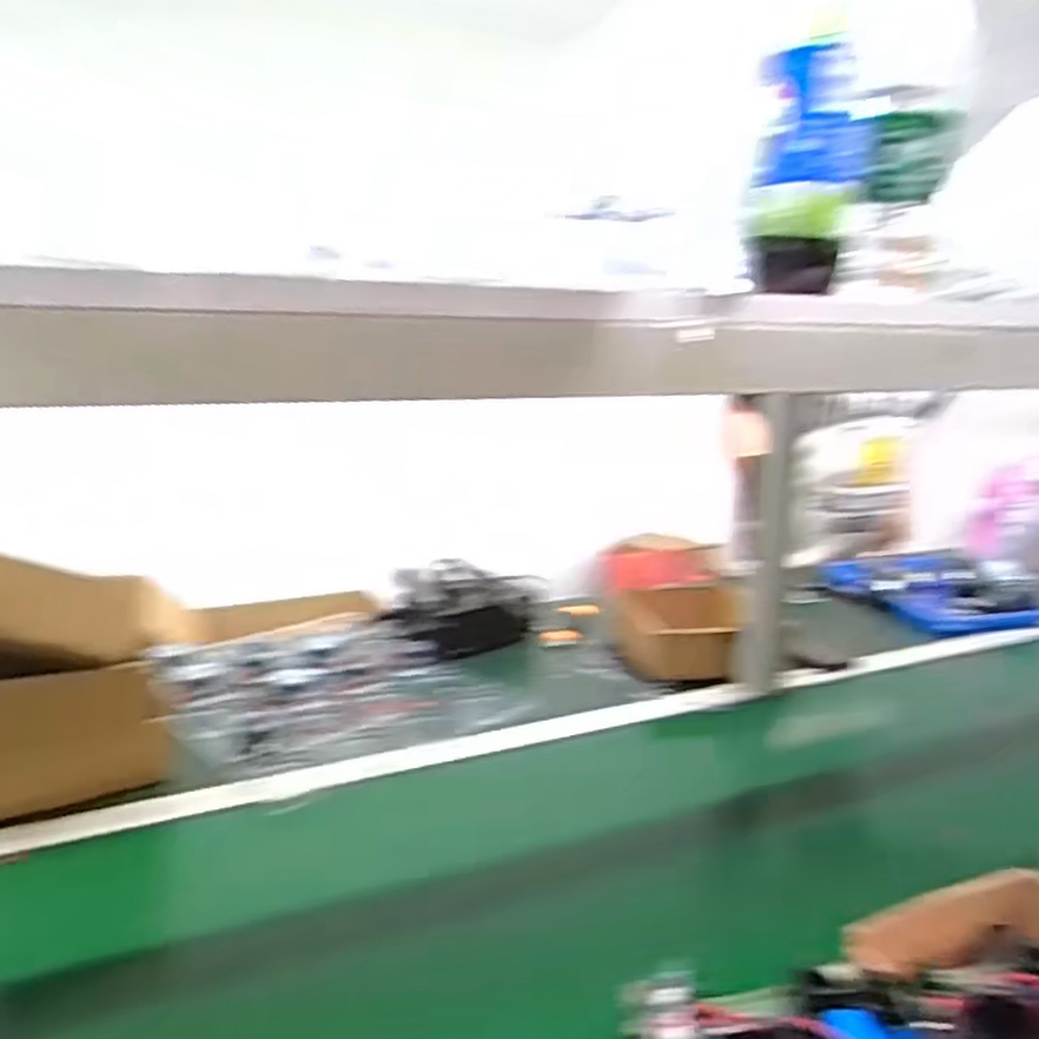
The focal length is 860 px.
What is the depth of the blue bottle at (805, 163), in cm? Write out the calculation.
Edge pixels: (825, 37), (790, 294)
Real span ~ 16.5 cm
Apparent span = sqrt((825 - 790)**2 + (294 - 37)**2) = 259 px
Depth = focal length * real span / apparent span = 860 * 16.5 / 259 = 54.8 cm
